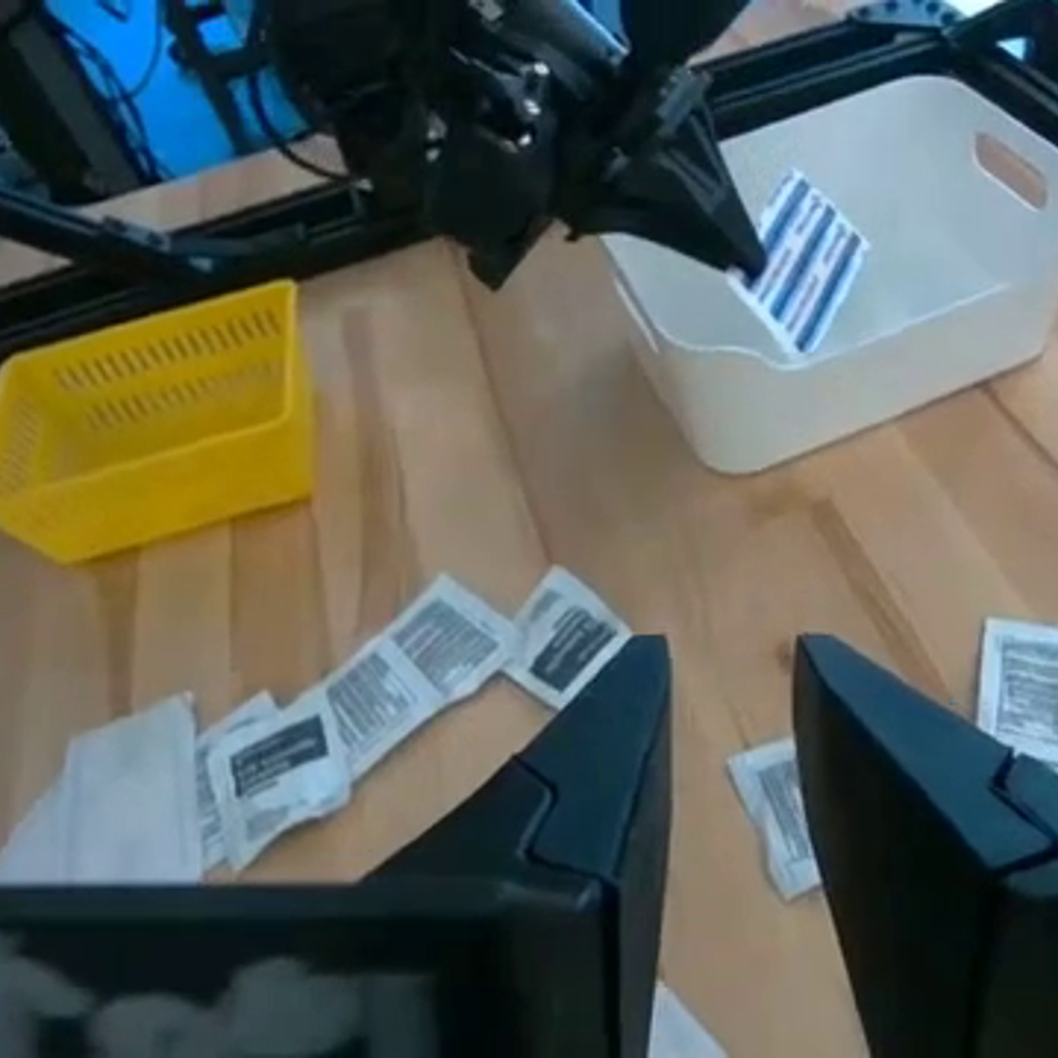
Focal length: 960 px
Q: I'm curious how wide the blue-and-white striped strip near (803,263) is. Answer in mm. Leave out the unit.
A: 39
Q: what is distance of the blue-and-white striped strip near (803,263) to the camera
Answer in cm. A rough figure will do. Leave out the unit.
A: 42
